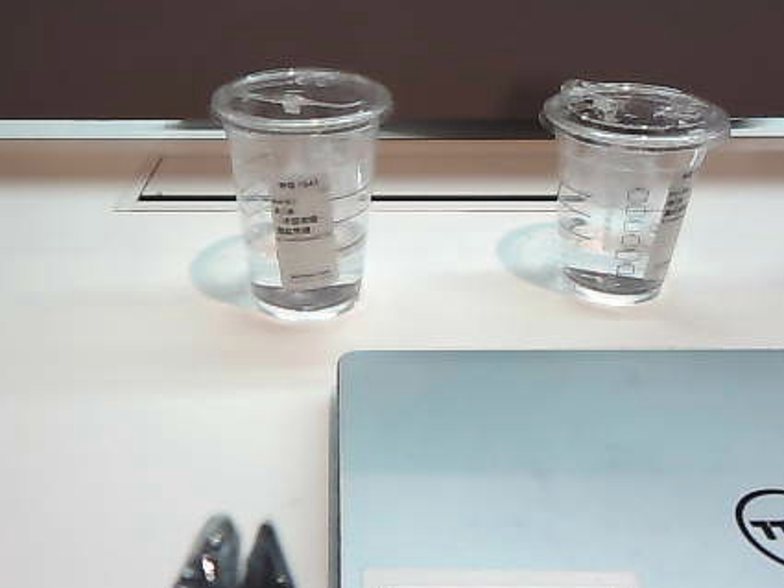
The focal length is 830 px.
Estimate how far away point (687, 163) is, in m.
0.432
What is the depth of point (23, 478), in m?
0.359
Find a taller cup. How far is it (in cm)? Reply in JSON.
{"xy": [299, 124], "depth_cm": 41.1}
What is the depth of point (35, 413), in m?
0.399
